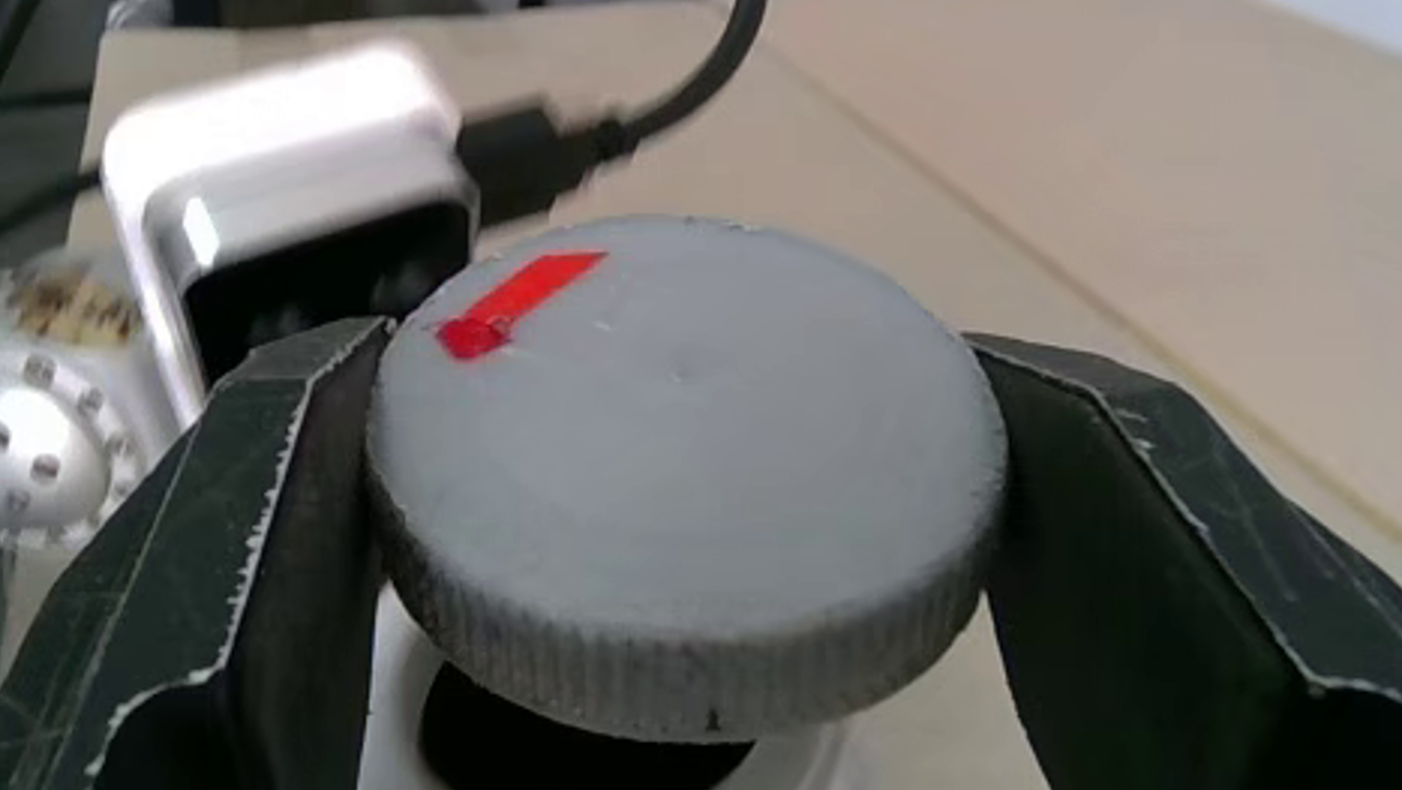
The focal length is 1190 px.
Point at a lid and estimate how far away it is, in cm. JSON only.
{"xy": [682, 458], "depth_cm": 8.6}
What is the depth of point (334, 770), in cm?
7.7
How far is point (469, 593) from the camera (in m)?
0.08
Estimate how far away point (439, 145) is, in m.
0.17
